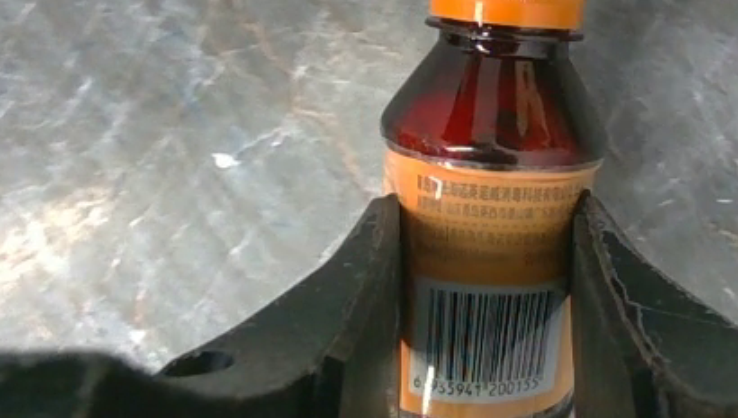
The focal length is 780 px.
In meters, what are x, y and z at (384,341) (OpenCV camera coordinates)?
(0.002, 0.014, 0.085)

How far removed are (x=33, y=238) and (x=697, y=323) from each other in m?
0.20

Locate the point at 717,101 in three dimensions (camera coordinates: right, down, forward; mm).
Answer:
(79, -24, 165)

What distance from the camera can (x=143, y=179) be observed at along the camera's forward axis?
0.23m

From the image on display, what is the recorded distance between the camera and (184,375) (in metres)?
0.07

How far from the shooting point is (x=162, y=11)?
211 mm

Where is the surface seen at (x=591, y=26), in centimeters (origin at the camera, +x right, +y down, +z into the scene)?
(5.1, -4.2, 17.1)

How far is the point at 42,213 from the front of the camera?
239 millimetres

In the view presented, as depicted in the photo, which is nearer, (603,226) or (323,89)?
(603,226)

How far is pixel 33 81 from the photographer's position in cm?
23.1

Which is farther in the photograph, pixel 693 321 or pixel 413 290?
pixel 413 290

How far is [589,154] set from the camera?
13.2 centimetres

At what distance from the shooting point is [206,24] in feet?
0.68

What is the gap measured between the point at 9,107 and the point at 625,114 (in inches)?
6.72

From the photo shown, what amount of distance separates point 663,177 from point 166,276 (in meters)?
0.14

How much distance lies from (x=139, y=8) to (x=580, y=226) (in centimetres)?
14.4

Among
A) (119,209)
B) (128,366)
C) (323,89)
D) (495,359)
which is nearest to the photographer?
(128,366)

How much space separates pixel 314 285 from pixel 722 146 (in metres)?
0.11

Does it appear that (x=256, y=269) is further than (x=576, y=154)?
Yes

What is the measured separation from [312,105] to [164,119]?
0.04m

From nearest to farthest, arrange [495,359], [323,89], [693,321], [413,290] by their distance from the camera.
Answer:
1. [693,321]
2. [413,290]
3. [495,359]
4. [323,89]

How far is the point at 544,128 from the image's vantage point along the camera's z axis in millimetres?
128

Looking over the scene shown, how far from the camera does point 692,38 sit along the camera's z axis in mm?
163
